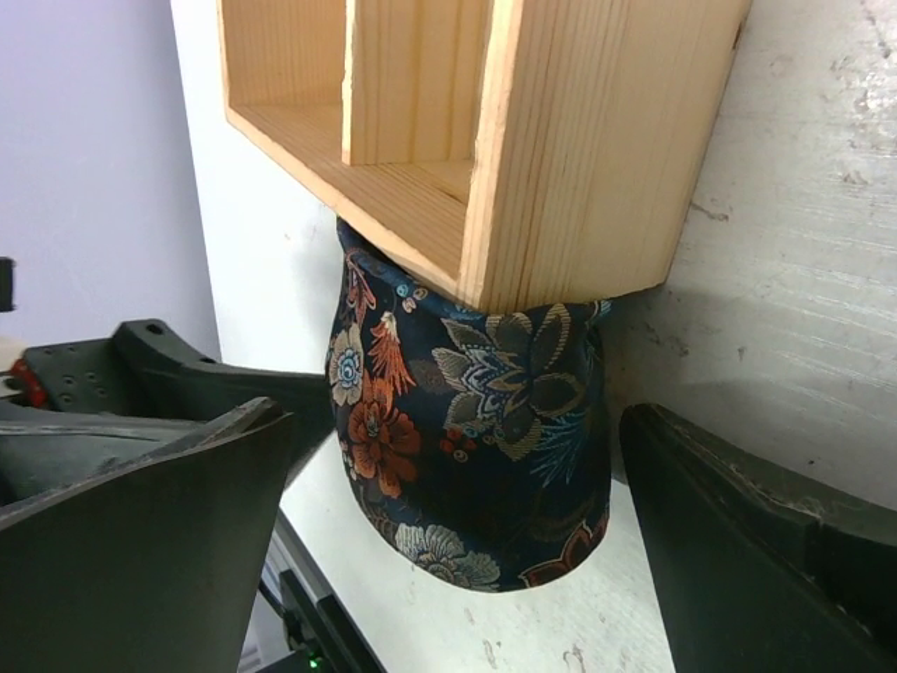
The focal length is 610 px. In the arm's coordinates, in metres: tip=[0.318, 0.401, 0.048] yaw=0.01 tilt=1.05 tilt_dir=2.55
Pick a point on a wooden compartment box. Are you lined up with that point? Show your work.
Wooden compartment box: pixel (492, 125)
Spot straight below the gripper: (456, 410)
Gap right in the image ≈ 0.032 m
Gap up in the image ≈ 0.067 m
Image right, in the arm's axes = (cos(yaw), sin(yaw)) = (cos(0.01), sin(0.01)) = (1.000, 0.010)
Image up, in the arm's axes = (-sin(yaw), cos(yaw)) = (-0.010, 1.000)
Move = gap right * image right + gap up * image up = 0.032 * (1.000, 0.010) + 0.067 * (-0.010, 1.000) = (0.031, 0.067) m
Goal = tip + move = (0.318, 0.401) + (0.031, 0.067) = (0.349, 0.468) m
Length of the move = sqrt(0.031^2 + 0.067^2) = 0.074 m
Lined up (within 0.02 m)? 0.074 >= 0.02, so no
